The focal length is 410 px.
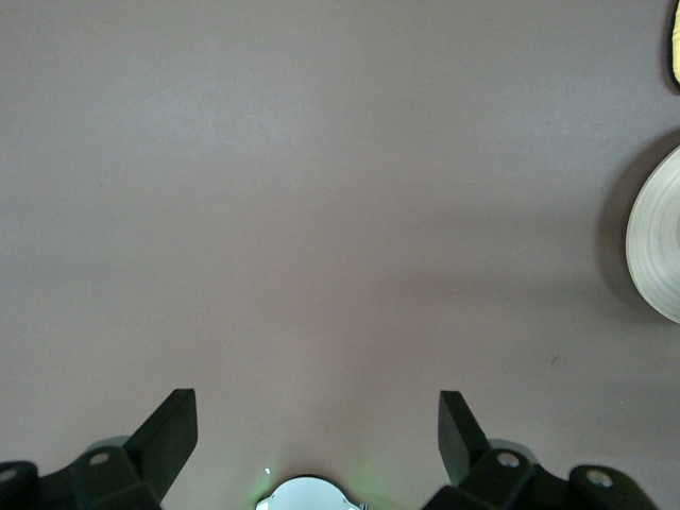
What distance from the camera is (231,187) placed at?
0.609 m

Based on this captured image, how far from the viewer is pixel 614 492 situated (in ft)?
0.302

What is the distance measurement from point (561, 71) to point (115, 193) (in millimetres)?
664

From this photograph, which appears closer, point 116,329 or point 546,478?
point 546,478

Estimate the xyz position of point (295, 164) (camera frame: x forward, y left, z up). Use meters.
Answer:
(0.597, 0.069, 0.138)

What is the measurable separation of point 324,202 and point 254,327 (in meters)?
0.230

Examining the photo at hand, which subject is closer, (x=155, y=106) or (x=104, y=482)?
(x=104, y=482)

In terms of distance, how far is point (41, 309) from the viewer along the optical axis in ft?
2.184

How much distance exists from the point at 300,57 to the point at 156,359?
1.711 feet

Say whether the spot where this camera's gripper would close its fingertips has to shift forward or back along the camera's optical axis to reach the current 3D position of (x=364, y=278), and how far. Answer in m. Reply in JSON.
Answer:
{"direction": "forward", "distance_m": 0.469}

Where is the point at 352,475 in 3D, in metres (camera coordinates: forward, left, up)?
(0.715, -0.015, -0.377)

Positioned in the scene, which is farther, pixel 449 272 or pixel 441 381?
pixel 441 381

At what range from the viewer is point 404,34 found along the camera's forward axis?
55.3 cm

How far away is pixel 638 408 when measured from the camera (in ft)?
2.187

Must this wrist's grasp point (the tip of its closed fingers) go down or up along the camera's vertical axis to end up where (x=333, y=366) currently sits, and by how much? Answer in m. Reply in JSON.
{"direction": "down", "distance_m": 0.111}

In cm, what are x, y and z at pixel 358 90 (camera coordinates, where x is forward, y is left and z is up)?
(57.1, -2.1, 23.5)

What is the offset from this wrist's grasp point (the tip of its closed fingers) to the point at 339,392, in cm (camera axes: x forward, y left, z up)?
(51.5, -0.4, -15.7)

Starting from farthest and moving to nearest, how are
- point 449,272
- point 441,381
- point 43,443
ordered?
1. point 43,443
2. point 441,381
3. point 449,272

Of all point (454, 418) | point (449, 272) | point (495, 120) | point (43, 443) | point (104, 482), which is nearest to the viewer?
point (104, 482)

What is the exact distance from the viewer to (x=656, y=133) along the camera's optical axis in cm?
57.0

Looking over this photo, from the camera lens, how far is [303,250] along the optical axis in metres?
0.626

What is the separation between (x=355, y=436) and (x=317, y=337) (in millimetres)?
191

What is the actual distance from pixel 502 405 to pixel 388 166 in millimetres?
430

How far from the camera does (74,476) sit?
0.326ft

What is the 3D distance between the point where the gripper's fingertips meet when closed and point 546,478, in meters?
0.086

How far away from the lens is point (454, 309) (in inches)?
25.18

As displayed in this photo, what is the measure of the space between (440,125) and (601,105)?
0.223m
